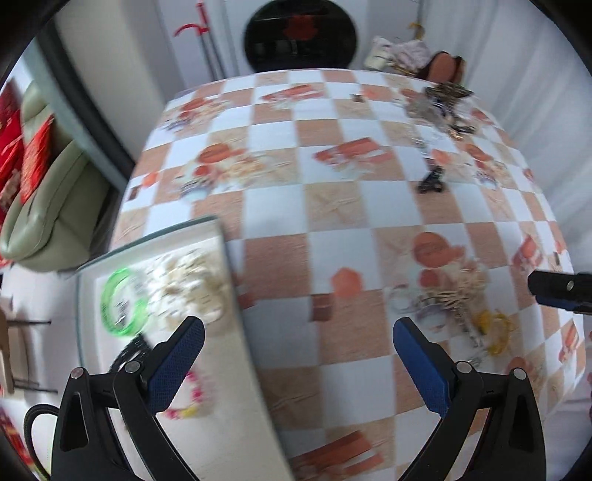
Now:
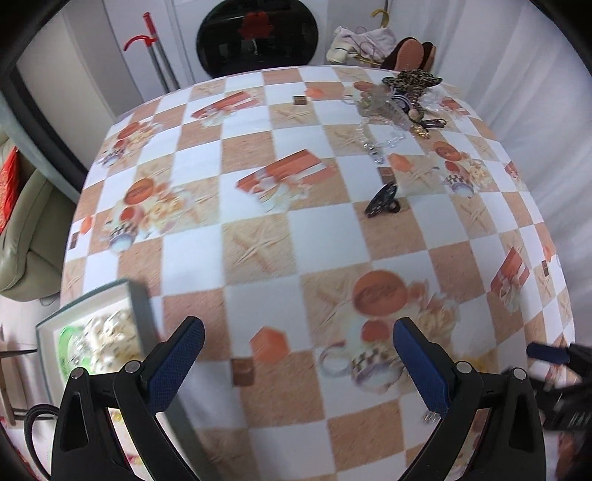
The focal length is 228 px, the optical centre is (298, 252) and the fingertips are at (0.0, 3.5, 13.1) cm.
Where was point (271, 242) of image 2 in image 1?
[347, 202]
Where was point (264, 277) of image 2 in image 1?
[343, 227]
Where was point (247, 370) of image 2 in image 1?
[326, 305]
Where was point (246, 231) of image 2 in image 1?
[325, 192]
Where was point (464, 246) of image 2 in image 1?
[491, 225]
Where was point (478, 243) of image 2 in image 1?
[501, 225]
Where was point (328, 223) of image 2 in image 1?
[390, 193]
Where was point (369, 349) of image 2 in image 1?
[425, 292]
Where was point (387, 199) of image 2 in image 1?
[433, 181]
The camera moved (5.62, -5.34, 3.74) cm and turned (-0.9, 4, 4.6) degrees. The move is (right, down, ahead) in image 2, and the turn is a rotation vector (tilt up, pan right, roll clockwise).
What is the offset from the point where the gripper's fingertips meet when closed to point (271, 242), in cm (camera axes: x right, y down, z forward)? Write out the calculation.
Same point in image 1: (347, 202)
Lens distortion: small
With the camera's turn undone = (347, 202) rotated by (0.9, -4, -4.6) degrees = (326, 196)
Parallax in x = 326 - 271 = 55 px
Pixels from centre = 326 - 298 = 28 px
Depth = (focal length * move right - pixels from centre * move ahead) / parallax = (228 * 5.62 - 28 * 3.74) / 55 = (1281.36 - 104.72) / 55 = 1176.64 / 55 = 21.4 cm
Right of the camera = (x - centre x) * depth / focal length = (271 - 298) * 21.4 / 228 = -2.5 cm
Down from the camera = (y - centre y) * depth / focal length = (242 - 252) * 21.4 / 228 = -0.9 cm
Offset = (right, down, depth) - fingertips = (-2.5, -0.9, 21.4) - (0.0, 3.5, 13.1) = (-2.5, -4.4, 8.3) cm
Between the fingers? no
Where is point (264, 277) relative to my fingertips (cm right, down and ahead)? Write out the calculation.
Same point in image 1: (343, 227)
Lens distortion: small
With the camera's turn undone = (343, 227) rotated by (0.9, -4, -4.6) degrees = (324, 221)
Parallax in x = 324 - 264 = 60 px
Pixels from centre = 324 - 298 = 26 px
Depth = (focal length * move right - pixels from centre * move ahead) / parallax = (228 * 5.62 - 26 * 3.74) / 60 = (1281.36 - 97.24) / 60 = 1184.12 / 60 = 19.7 cm
Right of the camera = (x - centre x) * depth / focal length = (264 - 298) * 19.7 / 228 = -2.9 cm
Down from the camera = (y - centre y) * depth / focal length = (277 - 252) * 19.7 / 228 = 2.2 cm
Offset = (right, down, depth) - fingertips = (-2.9, 2.2, 19.7) - (0.0, 3.5, 13.1) = (-2.9, -1.3, 6.6) cm
Between the fingers? no
